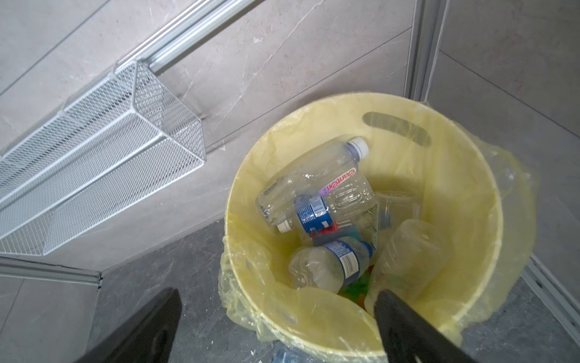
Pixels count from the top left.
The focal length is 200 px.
Suppose I mirror this picture across its horizontal axis. Would the bin near 426,156 then appear on the right or left?
right
Suppose the left side of the image were blacked out. Would the part of the bin near 426,156 be hidden?
no
